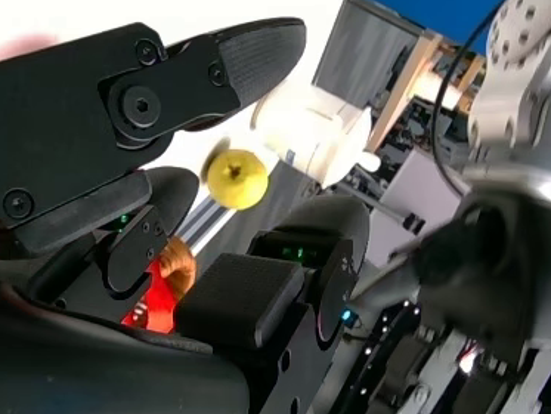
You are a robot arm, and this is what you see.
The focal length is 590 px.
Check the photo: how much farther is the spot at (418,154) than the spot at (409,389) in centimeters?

140.1 centimetres

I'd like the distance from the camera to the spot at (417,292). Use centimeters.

30.3 centimetres

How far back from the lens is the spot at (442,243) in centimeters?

30.7 centimetres

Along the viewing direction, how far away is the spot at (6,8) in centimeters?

23.0 centimetres

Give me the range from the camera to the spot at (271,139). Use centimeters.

60.0 centimetres

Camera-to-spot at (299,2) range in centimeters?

55.4 centimetres

